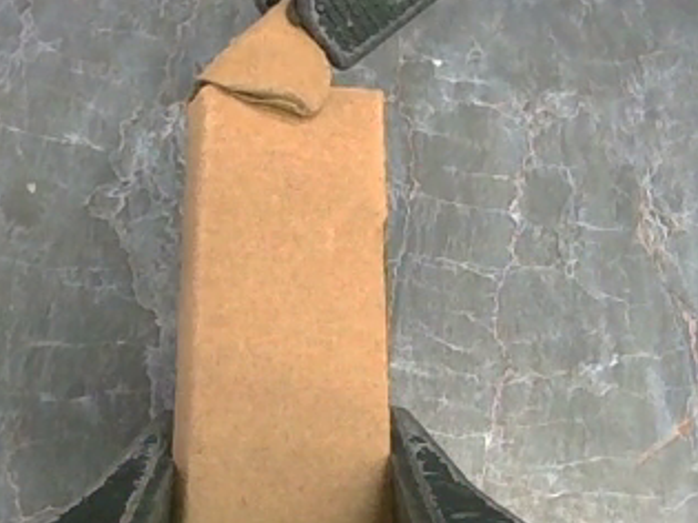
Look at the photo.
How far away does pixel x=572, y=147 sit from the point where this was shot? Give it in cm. 29.7 centimeters.
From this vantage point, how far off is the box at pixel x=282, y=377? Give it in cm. 12.1 centimeters.
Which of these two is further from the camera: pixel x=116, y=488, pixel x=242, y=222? Pixel x=242, y=222.
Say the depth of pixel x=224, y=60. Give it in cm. 13.9 centimeters.
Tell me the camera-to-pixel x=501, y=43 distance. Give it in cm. 31.0 centimeters.
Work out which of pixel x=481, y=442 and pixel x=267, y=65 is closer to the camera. Pixel x=267, y=65.
